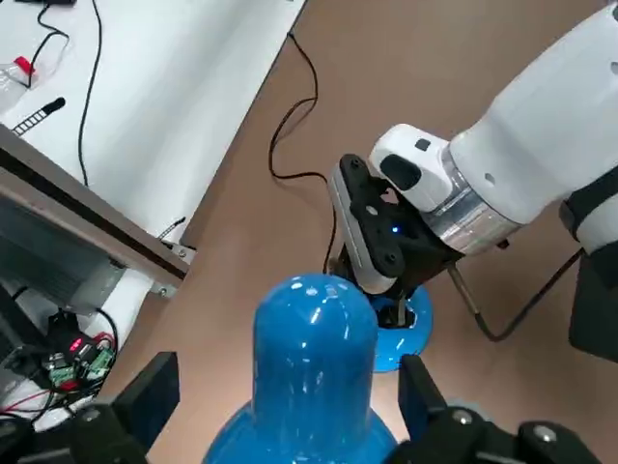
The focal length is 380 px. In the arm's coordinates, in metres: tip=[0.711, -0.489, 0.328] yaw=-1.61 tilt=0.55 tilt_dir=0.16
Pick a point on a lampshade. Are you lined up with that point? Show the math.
Lampshade: pixel (314, 353)
Spot straight below the gripper: (290, 358)
Gap right in the image ≈ 0.012 m
Gap up in the image ≈ 0.000 m
Image right, in the arm's axes = (cos(yaw), sin(yaw)) = (cos(-1.61), sin(-1.61)) = (-0.039, -0.999)
Image up, in the arm's axes = (-sin(yaw), cos(yaw)) = (0.999, -0.039)
Move = gap right × image right + gap up × image up = 0.012 × (-0.039, -0.999) + 0.000 × (0.999, -0.039) = (0.000, -0.012) m
Target = tip + move = (0.711, -0.489) + (0.000, -0.012) = (0.711, -0.501) m
Length of the move = √(0.000² + (-0.012)²) = 0.012 m
Lined up (within 0.02 m)? 0.012 < 0.02, so yes
